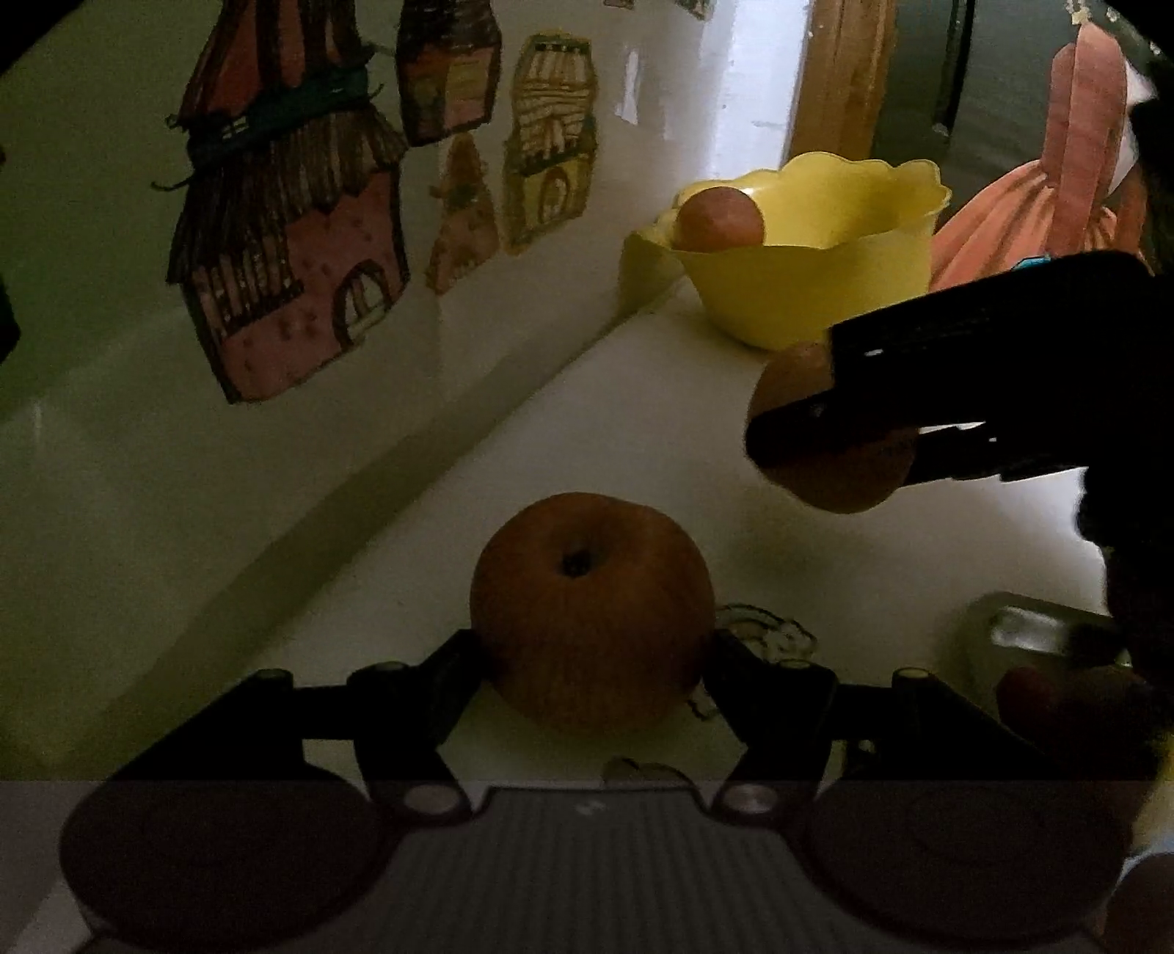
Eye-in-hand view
Comparing the white tabletop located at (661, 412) and the reddish-brown apple, the more distant object is the white tabletop.
From where the picture was taken, the wooden post is about 13.2 inches away.
The true width of the reddish-brown apple is 2.4 inches.
The vector from the white tabletop to the yellow scalloped bowl located at (815, 294) has a length of 4.5 inches.
